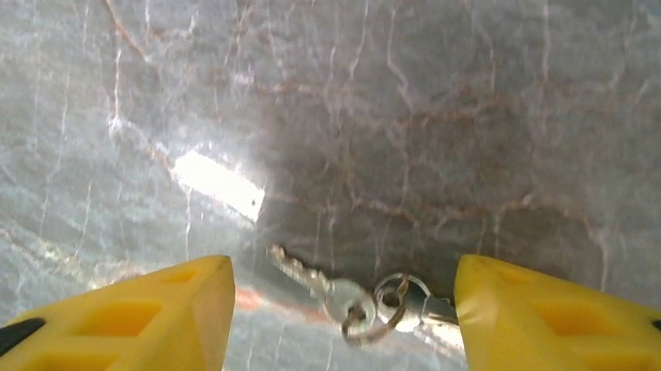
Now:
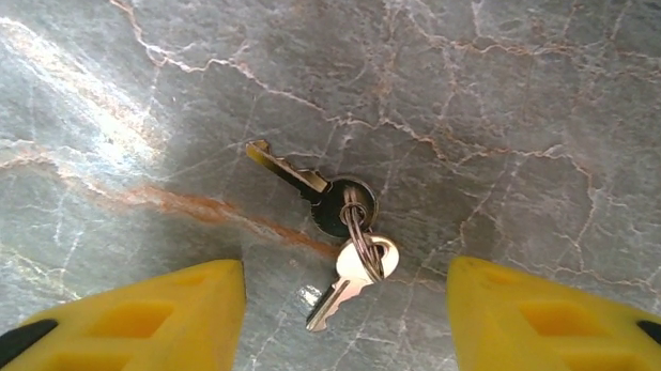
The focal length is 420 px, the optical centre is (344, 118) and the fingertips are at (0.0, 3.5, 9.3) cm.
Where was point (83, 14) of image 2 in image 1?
[139, 168]
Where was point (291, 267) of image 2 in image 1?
[319, 342]
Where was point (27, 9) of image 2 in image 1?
[110, 171]
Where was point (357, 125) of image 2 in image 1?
[337, 209]
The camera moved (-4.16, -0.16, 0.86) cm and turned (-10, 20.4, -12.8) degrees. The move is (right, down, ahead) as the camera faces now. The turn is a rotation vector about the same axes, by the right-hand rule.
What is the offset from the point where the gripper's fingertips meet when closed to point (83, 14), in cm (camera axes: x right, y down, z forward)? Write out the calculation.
Same point in image 1: (139, 168)
Lens distortion: small
Without the rotation = (139, 168) rotated by (10, -20.4, 12.8) degrees = (-97, 17)
Shift in x = -97 - 83 = -180 px
Pixels from centre = -97 - 344 = -441 px
Depth = (focal length * move right - pixels from centre * move ahead) / shift = (420 * (-4.16) - (-441) * 0.86) / (-180) = (-1747.2 - (-379.26)) / (-180) = -1367.94 / (-180) = 7.6 cm
Right of the camera = (x - centre x) * depth / focal length = (83 - 344) * 7.6 / 420 = -4.7 cm
Down from the camera = (y - centre y) * depth / focal length = (14 - 118) * 7.6 / 420 = -1.9 cm
From the fingertips = (right, down, depth) - fingertips = (-4.7, -1.9, 7.6) - (0.0, 3.5, 9.3) = (-4.7, -5.4, -1.7) cm
Between the fingers? no
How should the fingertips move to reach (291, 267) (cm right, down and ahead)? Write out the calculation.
Same point in image 1: (319, 342)
Lens distortion: small
Without the rotation = (319, 342) rotated by (10, -20.4, 12.8) degrees = (123, 245)
Shift in x = 123 - 291 = -168 px
Pixels from centre = 123 - 344 = -221 px
Depth = (focal length * move right - pixels from centre * move ahead) / shift = (420 * (-4.16) - (-221) * 0.86) / (-168) = (-1747.2 - (-190.06)) / (-168) = -1557.14 / (-168) = 9.3 cm
Right of the camera = (x - centre x) * depth / focal length = (291 - 344) * 9.3 / 420 = -1.2 cm
Down from the camera = (y - centre y) * depth / focal length = (267 - 118) * 9.3 / 420 = 3.3 cm
From the fingertips = (right, down, depth) - fingertips = (-1.2, 3.3, 9.3) - (0.0, 3.5, 9.3) = (-1.2, -0.2, 0.0) cm
Between the fingers? yes
